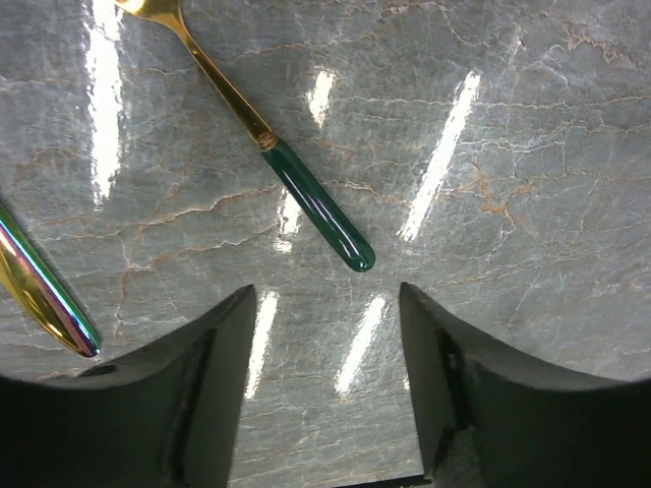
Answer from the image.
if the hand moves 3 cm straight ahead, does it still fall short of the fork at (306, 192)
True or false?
True.

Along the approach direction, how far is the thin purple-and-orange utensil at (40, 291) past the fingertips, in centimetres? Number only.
1.2

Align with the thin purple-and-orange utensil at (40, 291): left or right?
left

